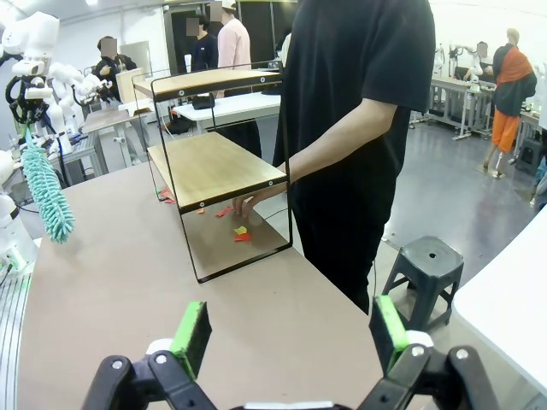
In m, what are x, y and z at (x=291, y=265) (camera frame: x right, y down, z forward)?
(0.033, 0.101, 0.587)

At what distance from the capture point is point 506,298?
0.435 metres

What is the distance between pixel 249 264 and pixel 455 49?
488.9 cm

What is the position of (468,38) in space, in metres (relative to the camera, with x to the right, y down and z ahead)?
(3.498, -3.115, 4.096)

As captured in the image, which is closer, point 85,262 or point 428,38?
point 428,38

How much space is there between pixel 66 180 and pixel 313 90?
2.140m

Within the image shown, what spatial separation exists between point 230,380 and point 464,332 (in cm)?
39.7

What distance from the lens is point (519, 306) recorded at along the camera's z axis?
1.357 ft

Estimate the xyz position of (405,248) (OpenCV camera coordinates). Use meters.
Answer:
(0.586, 0.162, 1.280)

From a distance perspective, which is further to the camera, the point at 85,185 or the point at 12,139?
the point at 12,139

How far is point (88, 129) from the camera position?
1.992 meters

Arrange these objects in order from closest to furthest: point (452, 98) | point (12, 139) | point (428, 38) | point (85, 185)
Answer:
point (428, 38), point (85, 185), point (12, 139), point (452, 98)

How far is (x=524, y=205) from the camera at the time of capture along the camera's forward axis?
6.969ft

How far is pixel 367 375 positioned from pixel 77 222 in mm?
856

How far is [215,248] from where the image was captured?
25.64 inches

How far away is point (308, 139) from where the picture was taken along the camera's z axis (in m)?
0.664

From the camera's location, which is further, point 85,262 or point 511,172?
point 511,172

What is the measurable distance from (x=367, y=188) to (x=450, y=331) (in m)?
1.081

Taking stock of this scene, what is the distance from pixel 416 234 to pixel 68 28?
6564 mm

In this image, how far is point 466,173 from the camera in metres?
2.716

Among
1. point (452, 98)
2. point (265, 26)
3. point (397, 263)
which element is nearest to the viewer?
point (397, 263)

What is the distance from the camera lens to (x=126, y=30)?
4.986m

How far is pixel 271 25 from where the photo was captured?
22.045 ft
